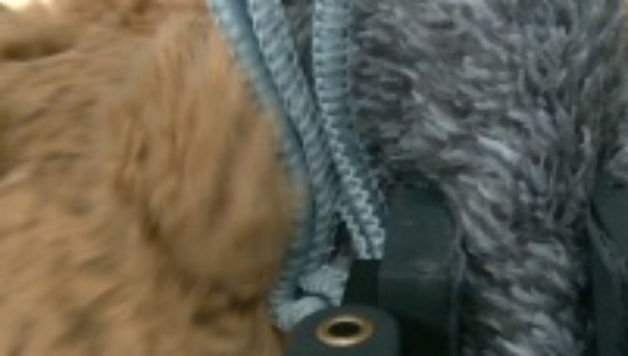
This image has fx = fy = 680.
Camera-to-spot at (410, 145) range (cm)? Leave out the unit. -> 9.2
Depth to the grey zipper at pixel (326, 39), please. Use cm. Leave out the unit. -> 9.4
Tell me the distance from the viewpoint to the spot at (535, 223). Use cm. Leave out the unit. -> 8.4
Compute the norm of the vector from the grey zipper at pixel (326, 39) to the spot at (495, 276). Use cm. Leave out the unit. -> 3.9
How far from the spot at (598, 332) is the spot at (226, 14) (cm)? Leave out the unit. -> 6.6
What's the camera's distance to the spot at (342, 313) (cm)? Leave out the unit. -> 7.5
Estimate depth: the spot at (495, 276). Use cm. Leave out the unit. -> 8.4
